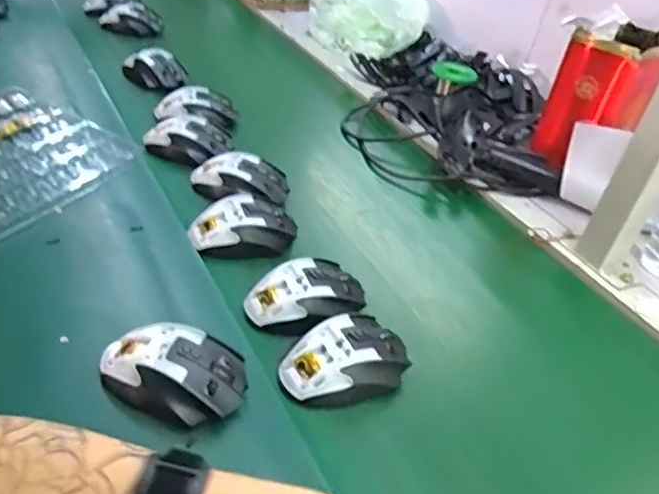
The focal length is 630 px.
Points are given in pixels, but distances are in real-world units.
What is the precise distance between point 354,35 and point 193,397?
0.869 metres

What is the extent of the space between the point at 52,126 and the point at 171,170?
0.542 ft

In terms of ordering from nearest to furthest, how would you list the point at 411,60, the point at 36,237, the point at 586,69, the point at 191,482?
the point at 191,482 → the point at 36,237 → the point at 586,69 → the point at 411,60

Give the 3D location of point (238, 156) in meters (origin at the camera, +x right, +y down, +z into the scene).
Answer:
(-0.110, -0.109, 0.746)

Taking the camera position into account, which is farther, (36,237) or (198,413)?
(36,237)

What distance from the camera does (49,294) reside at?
554 mm

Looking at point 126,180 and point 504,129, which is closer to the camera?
point 126,180

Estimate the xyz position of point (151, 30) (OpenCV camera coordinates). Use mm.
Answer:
(-337, -410, 1138)

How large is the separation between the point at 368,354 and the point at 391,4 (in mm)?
869

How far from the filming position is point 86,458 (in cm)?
33.5

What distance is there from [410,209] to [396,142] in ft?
0.425

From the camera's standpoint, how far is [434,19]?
4.174 feet

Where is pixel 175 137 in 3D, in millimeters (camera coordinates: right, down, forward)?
(-199, -142, 789)

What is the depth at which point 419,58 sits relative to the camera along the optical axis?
1.156 meters

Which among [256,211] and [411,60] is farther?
[411,60]

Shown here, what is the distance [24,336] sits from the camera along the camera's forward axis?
0.513m

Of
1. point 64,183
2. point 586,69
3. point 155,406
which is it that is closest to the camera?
point 155,406

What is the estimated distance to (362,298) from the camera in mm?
627

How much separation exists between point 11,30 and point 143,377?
839mm

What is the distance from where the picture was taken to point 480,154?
869 millimetres

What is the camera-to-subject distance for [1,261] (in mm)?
584

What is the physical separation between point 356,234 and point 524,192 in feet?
0.907

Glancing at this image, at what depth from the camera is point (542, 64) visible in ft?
3.607
